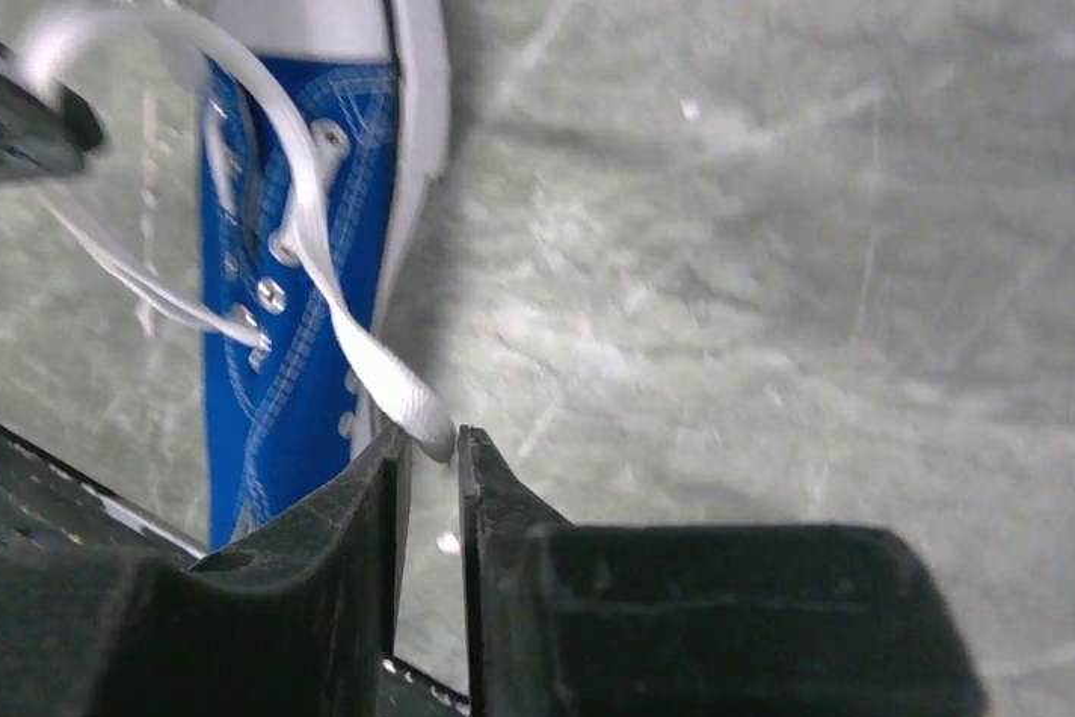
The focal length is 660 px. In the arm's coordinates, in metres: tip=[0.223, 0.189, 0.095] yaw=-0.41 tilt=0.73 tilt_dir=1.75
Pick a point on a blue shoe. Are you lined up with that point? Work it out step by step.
Blue shoe: at (357, 59)
Spot straight below the gripper: (557, 350)
Error right in the image: about -0.047 m
Error up in the image: about 0.090 m
Image right, in the arm's axes = (cos(yaw), sin(yaw)) = (cos(-0.41), sin(-0.41)) = (0.917, -0.399)
Image up, in the arm's axes = (-sin(yaw), cos(yaw)) = (0.399, 0.917)
Move = error right * image right + error up * image up = -0.047 * (0.917, -0.399) + 0.090 * (0.399, 0.917) = (-0.007, 0.101) m
Target = tip + move = (0.223, 0.189) + (-0.007, 0.101) = (0.216, 0.290) m
Distance to move = sqrt((-0.007)^2 + 0.101^2) = 0.101 m
Lined up (within 0.02 m)? 0.101 >= 0.02, so no
